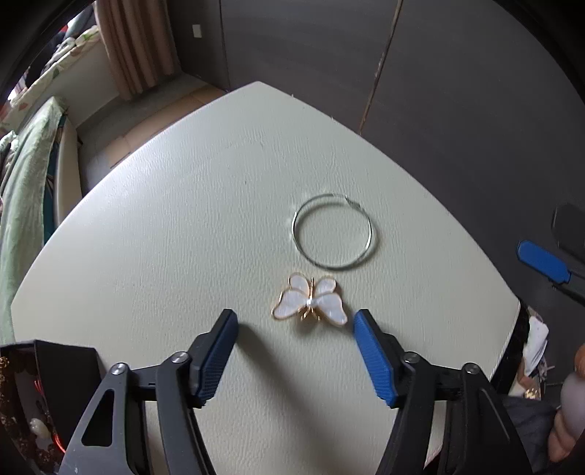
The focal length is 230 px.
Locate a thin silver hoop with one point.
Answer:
(332,231)

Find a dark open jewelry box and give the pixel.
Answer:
(44, 395)

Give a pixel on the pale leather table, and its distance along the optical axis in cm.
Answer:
[183,227], 14.0 cm

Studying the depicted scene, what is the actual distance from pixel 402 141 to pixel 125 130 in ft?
4.195

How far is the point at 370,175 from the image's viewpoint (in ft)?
0.512

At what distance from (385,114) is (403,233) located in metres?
0.474

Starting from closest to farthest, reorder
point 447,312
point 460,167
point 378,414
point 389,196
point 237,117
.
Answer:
point 378,414
point 447,312
point 389,196
point 237,117
point 460,167

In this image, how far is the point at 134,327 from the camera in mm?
114

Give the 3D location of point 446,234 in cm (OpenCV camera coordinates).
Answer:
(11.4, -1.5, 14.0)

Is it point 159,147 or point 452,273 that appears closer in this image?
point 452,273

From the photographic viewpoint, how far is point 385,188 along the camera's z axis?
15.2 centimetres

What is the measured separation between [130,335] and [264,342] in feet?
0.300

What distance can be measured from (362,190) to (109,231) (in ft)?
0.660

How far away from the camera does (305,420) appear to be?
10.1cm

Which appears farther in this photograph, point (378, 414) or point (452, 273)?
point (452, 273)

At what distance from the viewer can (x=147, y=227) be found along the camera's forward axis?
13.9 cm

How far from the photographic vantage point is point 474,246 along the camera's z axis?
0.448ft

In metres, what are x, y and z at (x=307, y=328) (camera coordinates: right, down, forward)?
(0.008, 0.041, 0.120)

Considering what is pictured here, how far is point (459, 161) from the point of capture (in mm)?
370

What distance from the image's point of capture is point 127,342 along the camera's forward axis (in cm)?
11.0
